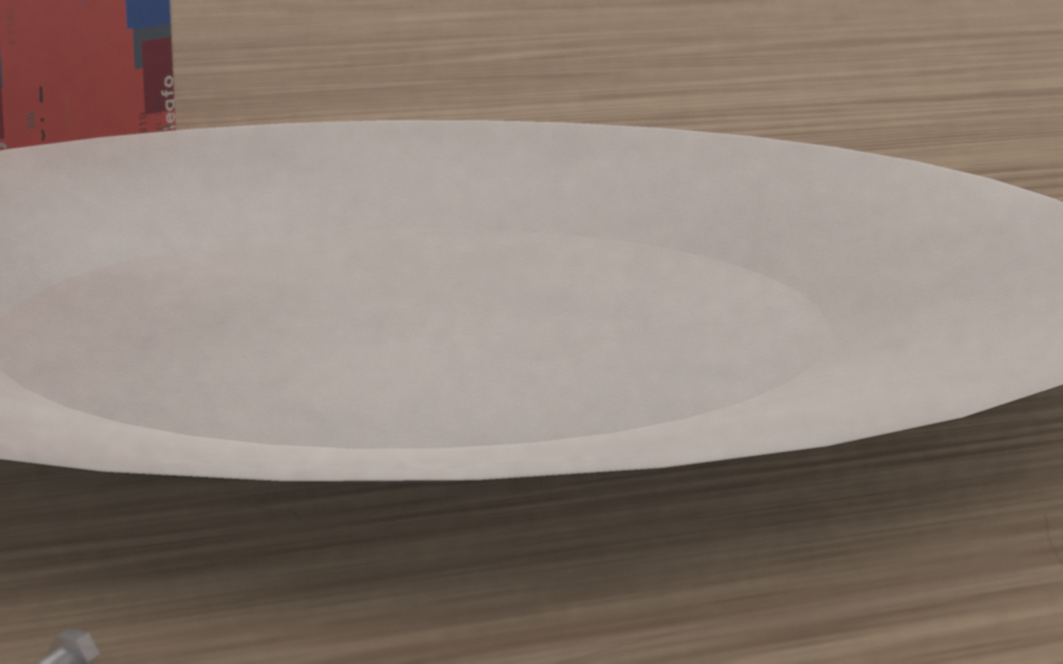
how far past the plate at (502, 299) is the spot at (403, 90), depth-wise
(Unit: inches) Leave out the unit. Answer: 10.6
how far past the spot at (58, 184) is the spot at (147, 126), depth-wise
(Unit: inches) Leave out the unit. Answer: 4.4
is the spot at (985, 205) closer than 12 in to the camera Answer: no
